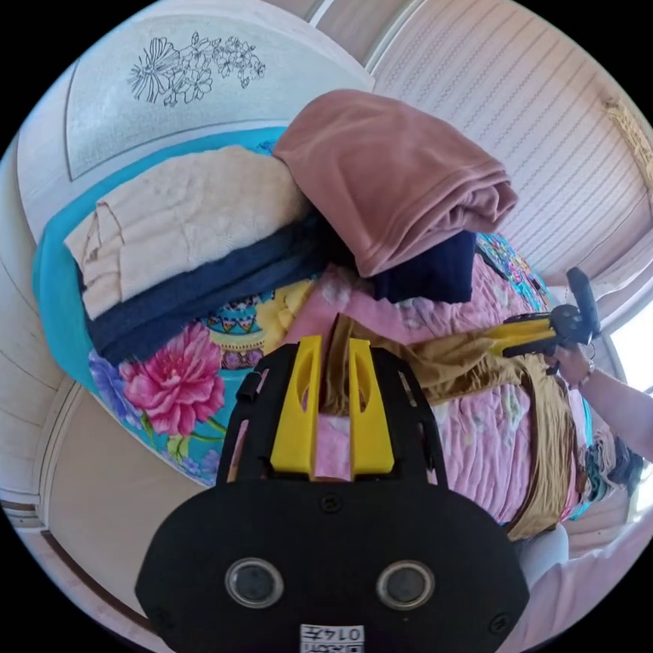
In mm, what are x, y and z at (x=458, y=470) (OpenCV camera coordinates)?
(216, 237, 259)

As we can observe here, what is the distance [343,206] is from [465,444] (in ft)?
1.390

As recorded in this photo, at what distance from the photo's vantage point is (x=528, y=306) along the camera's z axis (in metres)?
0.811

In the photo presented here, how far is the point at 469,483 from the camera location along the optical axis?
0.252 m

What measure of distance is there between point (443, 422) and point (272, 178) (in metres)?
0.493

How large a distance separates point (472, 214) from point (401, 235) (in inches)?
5.50

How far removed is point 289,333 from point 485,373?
1.329 ft

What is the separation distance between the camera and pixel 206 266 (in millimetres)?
233

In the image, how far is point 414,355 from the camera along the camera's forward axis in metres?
0.302

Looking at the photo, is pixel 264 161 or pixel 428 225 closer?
pixel 428 225

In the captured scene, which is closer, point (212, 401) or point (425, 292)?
point (212, 401)

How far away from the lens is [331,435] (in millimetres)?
228

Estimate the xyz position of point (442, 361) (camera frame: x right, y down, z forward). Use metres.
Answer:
(0.199, 0.060, 0.331)

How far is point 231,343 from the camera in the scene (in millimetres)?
251

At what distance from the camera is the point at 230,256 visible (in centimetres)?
25.4

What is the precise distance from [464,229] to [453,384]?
0.261 m

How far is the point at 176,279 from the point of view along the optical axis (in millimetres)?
209

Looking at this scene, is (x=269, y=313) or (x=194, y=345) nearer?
(x=194, y=345)

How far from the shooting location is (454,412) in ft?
1.019

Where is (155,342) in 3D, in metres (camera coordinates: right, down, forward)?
(-0.204, 0.016, 0.207)

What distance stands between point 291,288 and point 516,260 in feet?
6.151
